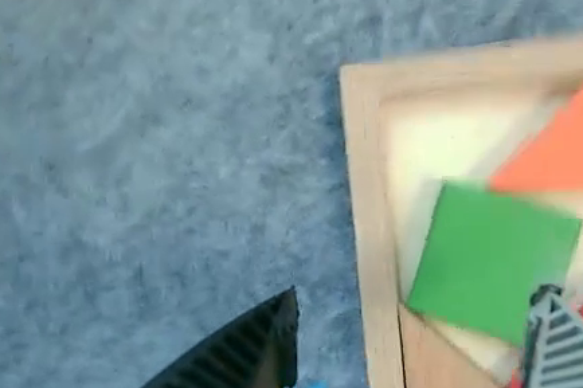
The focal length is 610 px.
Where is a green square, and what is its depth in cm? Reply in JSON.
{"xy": [496, 246], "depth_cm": 15.4}
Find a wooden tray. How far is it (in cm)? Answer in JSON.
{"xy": [427, 117], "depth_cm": 16.2}
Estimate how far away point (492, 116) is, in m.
0.159
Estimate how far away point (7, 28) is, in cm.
18.6
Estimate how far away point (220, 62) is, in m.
0.174
